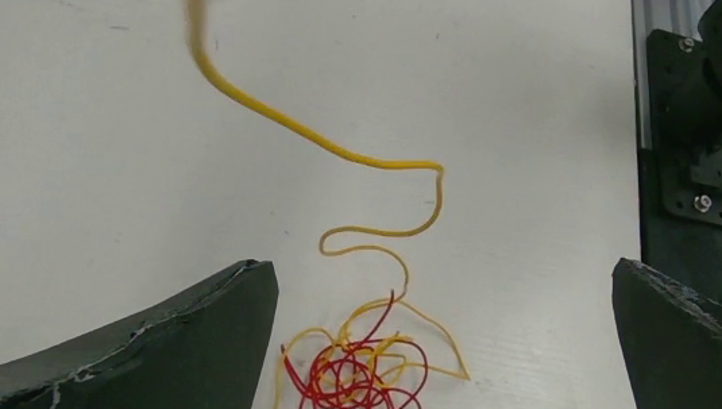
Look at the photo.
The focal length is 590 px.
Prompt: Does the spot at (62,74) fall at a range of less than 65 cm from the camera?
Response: yes

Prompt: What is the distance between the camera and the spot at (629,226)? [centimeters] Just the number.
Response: 42.4

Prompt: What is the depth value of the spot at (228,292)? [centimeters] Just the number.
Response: 12.3

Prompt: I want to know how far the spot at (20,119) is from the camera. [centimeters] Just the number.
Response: 40.0

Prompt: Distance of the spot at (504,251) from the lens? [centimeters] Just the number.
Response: 40.2

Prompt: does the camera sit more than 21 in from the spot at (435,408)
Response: no

